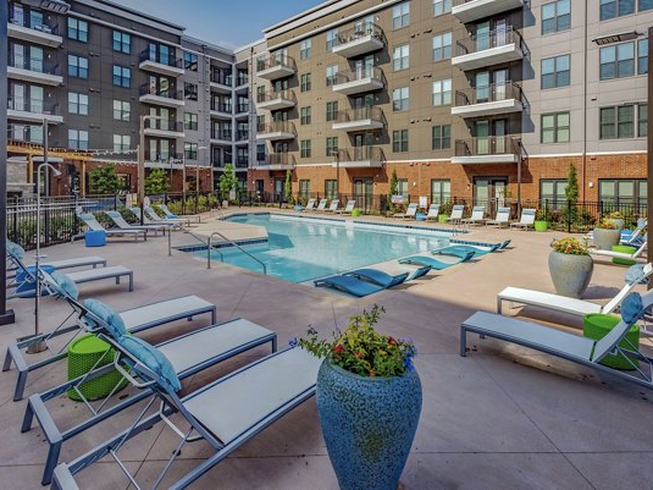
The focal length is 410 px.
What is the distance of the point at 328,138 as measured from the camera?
33937 millimetres

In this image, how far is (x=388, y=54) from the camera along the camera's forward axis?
29767mm

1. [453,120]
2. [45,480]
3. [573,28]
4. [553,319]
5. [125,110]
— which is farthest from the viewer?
[125,110]

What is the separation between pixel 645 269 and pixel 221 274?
7904 millimetres

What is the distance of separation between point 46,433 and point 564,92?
25869mm

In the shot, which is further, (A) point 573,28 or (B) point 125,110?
(B) point 125,110

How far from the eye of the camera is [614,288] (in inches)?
335

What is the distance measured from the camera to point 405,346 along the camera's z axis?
265 centimetres

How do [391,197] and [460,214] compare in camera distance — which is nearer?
[460,214]

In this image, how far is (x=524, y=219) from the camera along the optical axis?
20.6 m

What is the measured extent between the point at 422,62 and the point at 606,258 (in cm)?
2063

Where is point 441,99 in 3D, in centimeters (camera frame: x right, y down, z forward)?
(753, -952, 2695)

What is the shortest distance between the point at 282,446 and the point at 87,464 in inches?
54.0

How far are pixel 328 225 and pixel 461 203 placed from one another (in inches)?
335

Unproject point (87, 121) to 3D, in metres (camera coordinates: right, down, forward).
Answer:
(-19.81, -10.22, 34.46)

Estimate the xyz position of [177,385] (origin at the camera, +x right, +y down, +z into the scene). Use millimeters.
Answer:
(-992, 936, 2766)

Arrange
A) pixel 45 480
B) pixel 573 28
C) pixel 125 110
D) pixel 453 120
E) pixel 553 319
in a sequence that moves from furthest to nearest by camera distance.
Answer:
1. pixel 125 110
2. pixel 453 120
3. pixel 573 28
4. pixel 553 319
5. pixel 45 480

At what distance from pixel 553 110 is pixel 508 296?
66.4 ft

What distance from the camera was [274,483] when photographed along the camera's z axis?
2.91 m

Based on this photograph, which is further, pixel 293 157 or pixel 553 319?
pixel 293 157

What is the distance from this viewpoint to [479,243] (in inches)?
613

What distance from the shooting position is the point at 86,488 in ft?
9.36

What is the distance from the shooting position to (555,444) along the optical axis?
3.36m
